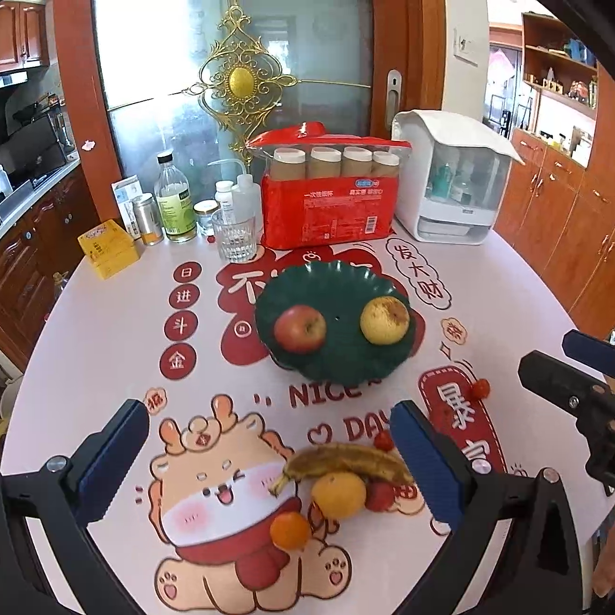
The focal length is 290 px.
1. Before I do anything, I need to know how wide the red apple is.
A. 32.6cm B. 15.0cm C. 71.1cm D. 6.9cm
D
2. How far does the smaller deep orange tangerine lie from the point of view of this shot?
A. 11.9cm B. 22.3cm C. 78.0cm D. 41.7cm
B
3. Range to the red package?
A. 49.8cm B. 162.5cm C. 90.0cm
A
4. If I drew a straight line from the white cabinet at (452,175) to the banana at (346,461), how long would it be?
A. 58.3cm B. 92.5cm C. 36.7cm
A
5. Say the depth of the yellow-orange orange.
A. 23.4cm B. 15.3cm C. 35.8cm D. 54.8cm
A
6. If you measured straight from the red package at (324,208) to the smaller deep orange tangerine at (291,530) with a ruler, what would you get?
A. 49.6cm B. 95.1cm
A
